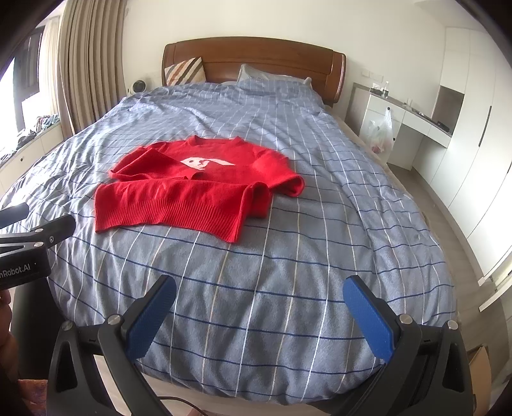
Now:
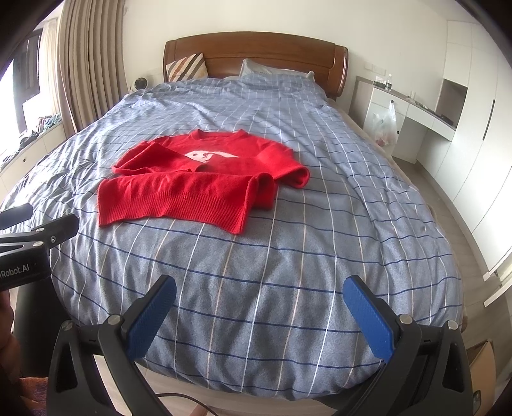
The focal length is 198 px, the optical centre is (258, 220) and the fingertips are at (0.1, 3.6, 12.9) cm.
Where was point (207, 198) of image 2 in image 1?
[202, 207]
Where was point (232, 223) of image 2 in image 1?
[227, 232]
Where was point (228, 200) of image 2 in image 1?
[224, 209]
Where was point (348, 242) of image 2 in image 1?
[341, 251]
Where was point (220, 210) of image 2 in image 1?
[215, 218]
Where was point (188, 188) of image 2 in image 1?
[184, 196]
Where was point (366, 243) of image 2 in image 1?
[359, 252]
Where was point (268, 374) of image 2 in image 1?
[261, 379]
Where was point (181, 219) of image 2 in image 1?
[177, 227]
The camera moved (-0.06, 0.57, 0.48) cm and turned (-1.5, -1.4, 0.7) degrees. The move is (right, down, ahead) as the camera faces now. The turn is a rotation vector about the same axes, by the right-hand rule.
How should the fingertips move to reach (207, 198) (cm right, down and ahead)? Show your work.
In image 1: (202, 207)
Lens distortion: small
Corrected for the turn = (202, 207) rotated by (1.5, 1.4, -0.7) degrees = (207, 203)
Parallax in y = 203 − 198 = 5 px, too small to triangulate
Depth by eye ≈ 29.5 cm
Right of the camera ≈ -7.8 cm
Down from the camera ≈ -3.3 cm
From the fingertips = (right, down, depth) − fingertips = (-7.8, -3.3, 29.5) − (0.1, 3.6, 12.9) = (-7.9, -6.9, 16.6) cm
Is that point where the fingertips would close? no
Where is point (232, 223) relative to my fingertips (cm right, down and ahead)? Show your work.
In image 1: (227, 232)
Lens distortion: small
Corrected for the turn = (227, 232) rotated by (1.5, 1.4, -0.7) degrees = (232, 227)
Parallax in y = 227 − 223 = 4 px, too small to triangulate
Depth by eye ≈ 27.7 cm
Right of the camera = (x − centre x) × depth ÷ focal length = (232 − 258) × 27.7 ÷ 198 = -3.6 cm
Down from the camera = (y − centre y) × depth ÷ focal length = (223 − 220) × 27.7 ÷ 198 = 0.4 cm
From the fingertips = (right, down, depth) − fingertips = (-3.6, 0.4, 27.7) − (0.1, 3.6, 12.9) = (-3.7, -3.2, 14.8) cm
Is that point where the fingertips would close? no
